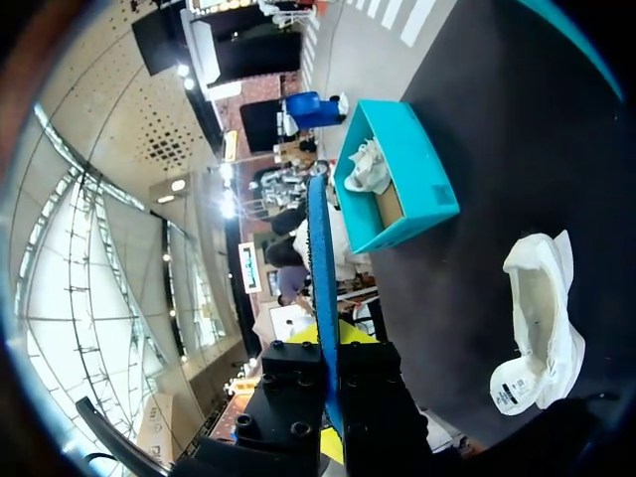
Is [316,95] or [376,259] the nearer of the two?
[376,259]

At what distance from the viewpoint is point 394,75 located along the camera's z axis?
137.0cm

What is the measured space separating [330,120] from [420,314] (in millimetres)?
3084

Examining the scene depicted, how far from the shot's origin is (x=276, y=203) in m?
4.87

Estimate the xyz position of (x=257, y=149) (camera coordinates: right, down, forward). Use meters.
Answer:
(-2.340, -2.999, 5.841)

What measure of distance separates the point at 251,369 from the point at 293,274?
5.13 metres

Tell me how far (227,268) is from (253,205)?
2.40 meters

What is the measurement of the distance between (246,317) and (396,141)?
7.77 meters

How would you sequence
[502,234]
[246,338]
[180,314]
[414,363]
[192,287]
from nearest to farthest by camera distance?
[502,234]
[414,363]
[180,314]
[192,287]
[246,338]

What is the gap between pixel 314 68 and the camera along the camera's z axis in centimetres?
340.8

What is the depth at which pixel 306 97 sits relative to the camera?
2.43m

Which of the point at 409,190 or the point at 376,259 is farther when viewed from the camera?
the point at 376,259

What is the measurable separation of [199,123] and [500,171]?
7.32m

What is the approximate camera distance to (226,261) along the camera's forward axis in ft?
21.66

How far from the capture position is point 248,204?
6.46 metres

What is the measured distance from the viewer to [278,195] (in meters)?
4.66

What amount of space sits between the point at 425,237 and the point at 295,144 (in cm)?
513.9

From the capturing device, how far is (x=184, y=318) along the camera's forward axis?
4.87m

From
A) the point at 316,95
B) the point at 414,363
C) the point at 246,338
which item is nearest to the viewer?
the point at 414,363

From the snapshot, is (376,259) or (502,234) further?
(376,259)

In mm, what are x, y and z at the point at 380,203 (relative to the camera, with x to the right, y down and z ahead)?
(168, -144, 710)

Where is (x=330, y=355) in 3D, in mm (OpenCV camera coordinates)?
(-1, 48, 82)

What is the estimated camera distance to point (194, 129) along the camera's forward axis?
474.5 centimetres
